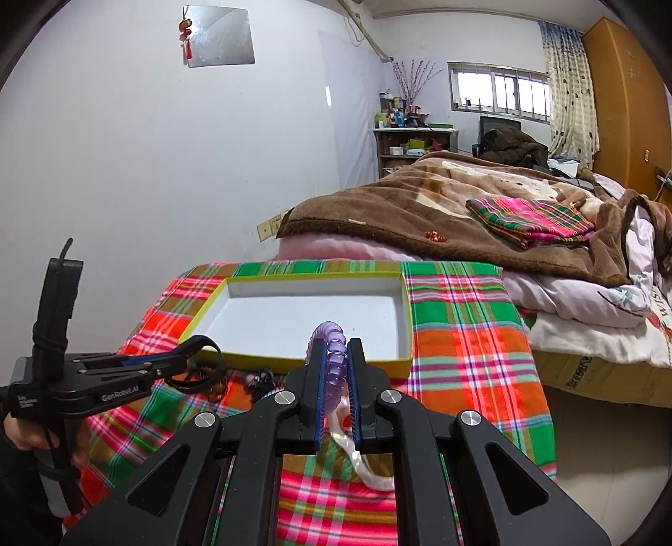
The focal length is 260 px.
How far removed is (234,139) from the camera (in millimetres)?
1001

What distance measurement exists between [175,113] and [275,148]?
23.80 inches

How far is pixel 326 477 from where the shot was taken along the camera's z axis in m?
0.171

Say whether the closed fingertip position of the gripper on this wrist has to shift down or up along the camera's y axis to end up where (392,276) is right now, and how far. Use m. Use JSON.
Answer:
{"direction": "up", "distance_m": 0.044}

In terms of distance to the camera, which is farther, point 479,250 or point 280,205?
point 280,205

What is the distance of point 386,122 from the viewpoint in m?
2.029

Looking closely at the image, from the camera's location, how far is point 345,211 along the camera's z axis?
23.53 inches

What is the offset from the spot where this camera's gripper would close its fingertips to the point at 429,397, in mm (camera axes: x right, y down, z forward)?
(90, 73, 90)

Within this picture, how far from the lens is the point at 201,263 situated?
104.3 cm

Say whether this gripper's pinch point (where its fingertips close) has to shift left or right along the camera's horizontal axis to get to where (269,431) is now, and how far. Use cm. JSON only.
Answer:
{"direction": "left", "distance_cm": 1.8}

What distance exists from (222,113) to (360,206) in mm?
848

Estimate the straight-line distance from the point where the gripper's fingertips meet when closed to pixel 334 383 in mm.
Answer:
17

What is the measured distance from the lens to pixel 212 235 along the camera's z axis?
1.062m

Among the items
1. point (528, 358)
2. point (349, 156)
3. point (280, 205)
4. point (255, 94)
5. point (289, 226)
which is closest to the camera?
point (528, 358)

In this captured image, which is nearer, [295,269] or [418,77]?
[295,269]

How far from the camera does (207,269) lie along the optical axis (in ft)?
1.650

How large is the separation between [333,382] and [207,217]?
1108 millimetres

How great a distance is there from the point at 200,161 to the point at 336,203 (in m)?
0.698

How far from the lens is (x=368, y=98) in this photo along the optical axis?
1862 millimetres

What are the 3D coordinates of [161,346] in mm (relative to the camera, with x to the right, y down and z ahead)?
(-257, 96, 315)

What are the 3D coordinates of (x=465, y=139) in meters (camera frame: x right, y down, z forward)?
(1.274, -1.375, 1.981)

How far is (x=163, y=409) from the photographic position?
231mm

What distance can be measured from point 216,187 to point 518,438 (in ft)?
4.042

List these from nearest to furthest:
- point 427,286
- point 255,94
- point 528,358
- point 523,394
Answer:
point 523,394 < point 528,358 < point 427,286 < point 255,94

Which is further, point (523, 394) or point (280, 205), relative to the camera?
point (280, 205)

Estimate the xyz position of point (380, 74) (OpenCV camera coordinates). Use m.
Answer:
(0.466, -2.082, 1.951)

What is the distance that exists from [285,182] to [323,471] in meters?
1.412
